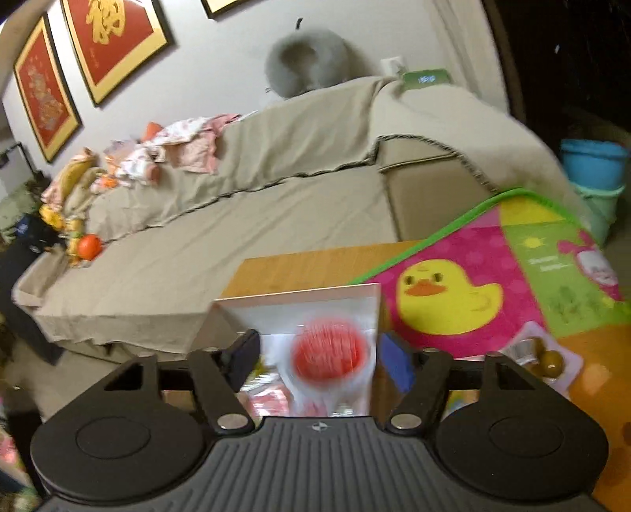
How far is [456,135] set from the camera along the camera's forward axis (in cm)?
34.2

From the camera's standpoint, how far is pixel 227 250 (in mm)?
735

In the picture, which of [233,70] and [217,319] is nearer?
[217,319]

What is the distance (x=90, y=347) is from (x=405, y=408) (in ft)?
5.361

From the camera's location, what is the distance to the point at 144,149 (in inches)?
42.24

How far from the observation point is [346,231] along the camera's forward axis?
0.623m

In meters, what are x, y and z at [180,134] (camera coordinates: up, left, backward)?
(0.530, 0.564, -1.012)

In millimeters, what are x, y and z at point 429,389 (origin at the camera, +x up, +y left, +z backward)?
(-33, -29, -69)

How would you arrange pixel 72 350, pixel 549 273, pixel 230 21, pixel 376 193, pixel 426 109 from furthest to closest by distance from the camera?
pixel 72 350 > pixel 230 21 > pixel 376 193 > pixel 426 109 > pixel 549 273

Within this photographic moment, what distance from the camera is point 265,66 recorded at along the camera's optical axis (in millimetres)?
946

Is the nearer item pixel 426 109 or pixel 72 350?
pixel 426 109

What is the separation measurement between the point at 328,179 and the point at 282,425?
87.6 centimetres

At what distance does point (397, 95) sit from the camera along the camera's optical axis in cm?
68.8

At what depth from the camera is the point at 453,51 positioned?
0.553m

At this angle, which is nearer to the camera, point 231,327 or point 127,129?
point 231,327

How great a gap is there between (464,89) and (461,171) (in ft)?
1.507

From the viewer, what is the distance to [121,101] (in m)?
1.145

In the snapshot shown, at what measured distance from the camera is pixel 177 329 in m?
0.697

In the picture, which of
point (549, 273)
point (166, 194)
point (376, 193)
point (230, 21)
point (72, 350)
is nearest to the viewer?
point (549, 273)

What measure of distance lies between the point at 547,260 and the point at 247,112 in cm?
121.8

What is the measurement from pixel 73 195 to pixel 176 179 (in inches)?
36.86

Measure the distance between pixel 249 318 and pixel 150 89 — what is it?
56.09 inches

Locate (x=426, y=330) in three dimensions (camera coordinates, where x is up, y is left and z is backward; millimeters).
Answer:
(-68, -110, -285)
